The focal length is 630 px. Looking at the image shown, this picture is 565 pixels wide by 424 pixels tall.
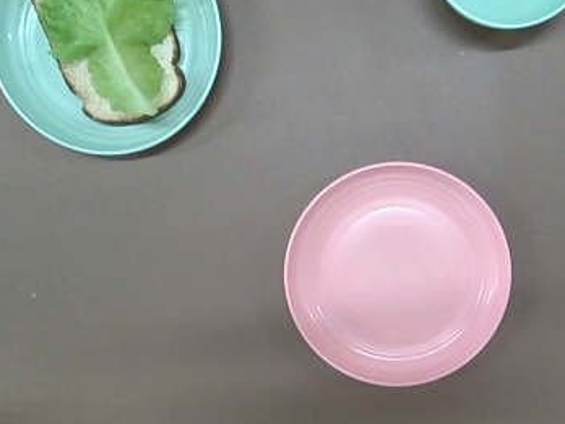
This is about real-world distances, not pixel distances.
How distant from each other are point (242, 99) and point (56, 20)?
0.16 meters

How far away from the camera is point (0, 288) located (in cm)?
61.3

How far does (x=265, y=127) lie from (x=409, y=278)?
187mm

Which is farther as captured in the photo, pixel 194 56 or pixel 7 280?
pixel 7 280

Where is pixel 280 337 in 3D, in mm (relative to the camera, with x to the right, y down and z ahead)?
(-1, 116, 582)

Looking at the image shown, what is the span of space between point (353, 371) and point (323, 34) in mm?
297

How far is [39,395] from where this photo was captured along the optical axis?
2.016 ft

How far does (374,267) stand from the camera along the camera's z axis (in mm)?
562

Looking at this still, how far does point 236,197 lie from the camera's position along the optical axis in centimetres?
57.9

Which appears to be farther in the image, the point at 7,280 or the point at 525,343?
the point at 7,280

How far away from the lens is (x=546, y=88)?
53.6 centimetres

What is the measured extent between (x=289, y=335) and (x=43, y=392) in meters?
0.24

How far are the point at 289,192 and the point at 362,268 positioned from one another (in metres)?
0.10

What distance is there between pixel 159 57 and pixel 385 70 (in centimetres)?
19.3

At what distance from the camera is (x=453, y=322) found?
0.55 metres

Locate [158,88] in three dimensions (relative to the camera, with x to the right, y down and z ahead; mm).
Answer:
(-101, -102, 552)

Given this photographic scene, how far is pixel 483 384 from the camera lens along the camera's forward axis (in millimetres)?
558

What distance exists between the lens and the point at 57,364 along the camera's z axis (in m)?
0.61

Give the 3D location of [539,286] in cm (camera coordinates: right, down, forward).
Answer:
(23.4, 6.8, 54.6)

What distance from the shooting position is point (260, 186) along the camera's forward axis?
1.889ft
